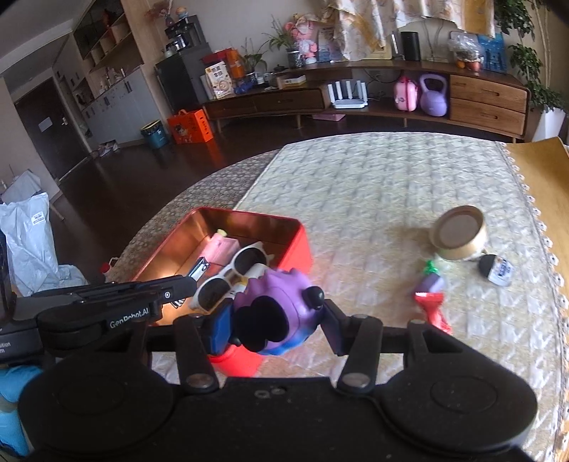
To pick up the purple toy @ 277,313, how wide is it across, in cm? 4.6 cm
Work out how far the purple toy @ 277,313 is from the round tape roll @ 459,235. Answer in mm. 252 mm
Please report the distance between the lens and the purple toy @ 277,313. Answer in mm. 117 mm
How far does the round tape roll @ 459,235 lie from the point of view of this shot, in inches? 10.0 in
